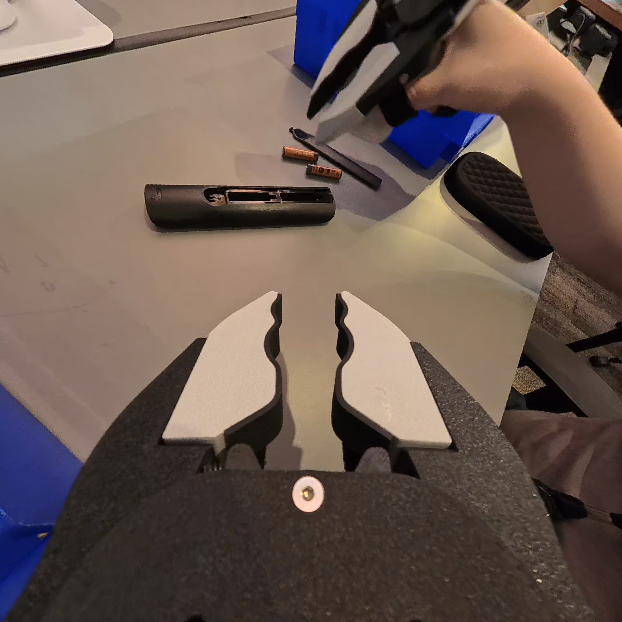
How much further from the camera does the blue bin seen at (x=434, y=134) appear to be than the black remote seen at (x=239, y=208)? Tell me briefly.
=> 3.9 in.
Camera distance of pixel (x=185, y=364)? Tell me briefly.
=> 3.2 in, roughly.
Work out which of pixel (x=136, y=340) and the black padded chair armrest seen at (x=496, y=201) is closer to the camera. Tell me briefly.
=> Looks like pixel (x=136, y=340).
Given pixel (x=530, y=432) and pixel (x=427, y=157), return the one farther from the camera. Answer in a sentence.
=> Pixel (x=427, y=157) is further.
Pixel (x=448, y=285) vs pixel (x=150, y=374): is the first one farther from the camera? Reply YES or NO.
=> YES
